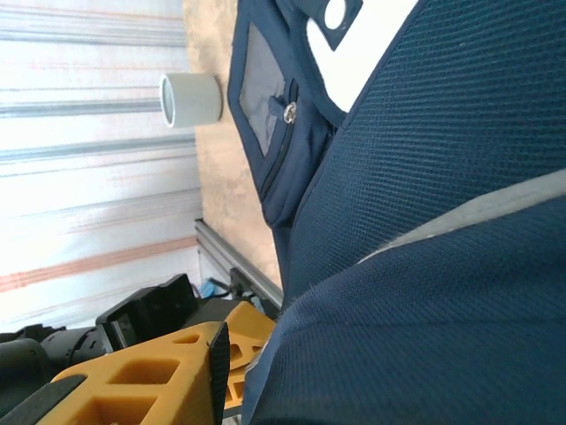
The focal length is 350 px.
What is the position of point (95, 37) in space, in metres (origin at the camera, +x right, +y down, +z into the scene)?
(-0.327, -0.300, 0.590)

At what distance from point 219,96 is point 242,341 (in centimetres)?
40.0

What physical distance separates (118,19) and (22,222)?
40.3 cm

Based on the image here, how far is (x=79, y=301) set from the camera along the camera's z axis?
0.72 metres

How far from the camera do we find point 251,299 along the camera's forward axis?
22.17 inches

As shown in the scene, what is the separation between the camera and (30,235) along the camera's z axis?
0.64 meters

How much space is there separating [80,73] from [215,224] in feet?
1.16

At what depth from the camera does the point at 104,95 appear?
624 mm

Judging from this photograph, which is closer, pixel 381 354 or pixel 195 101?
pixel 381 354

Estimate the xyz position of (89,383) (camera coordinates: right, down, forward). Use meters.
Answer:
(-0.035, 0.031, 0.061)

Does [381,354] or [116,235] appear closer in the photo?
[381,354]

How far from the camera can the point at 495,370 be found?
6.2 centimetres

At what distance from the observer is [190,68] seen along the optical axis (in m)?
0.61

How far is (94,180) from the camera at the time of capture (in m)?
0.66

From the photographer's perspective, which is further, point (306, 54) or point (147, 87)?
point (147, 87)

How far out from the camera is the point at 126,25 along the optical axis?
60.7 cm

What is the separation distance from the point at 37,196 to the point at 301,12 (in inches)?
24.97
